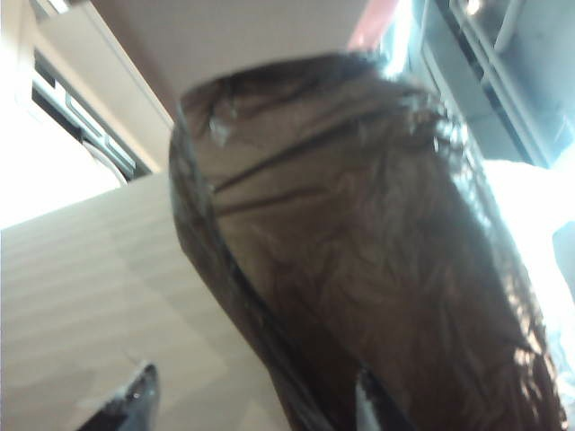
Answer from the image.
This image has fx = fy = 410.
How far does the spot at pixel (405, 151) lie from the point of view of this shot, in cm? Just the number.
13.3
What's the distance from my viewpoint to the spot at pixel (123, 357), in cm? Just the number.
15.2
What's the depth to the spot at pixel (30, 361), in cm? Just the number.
15.9
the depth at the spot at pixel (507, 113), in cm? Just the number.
476.6
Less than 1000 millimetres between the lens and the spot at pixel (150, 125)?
Yes.
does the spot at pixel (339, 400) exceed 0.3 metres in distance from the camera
No.
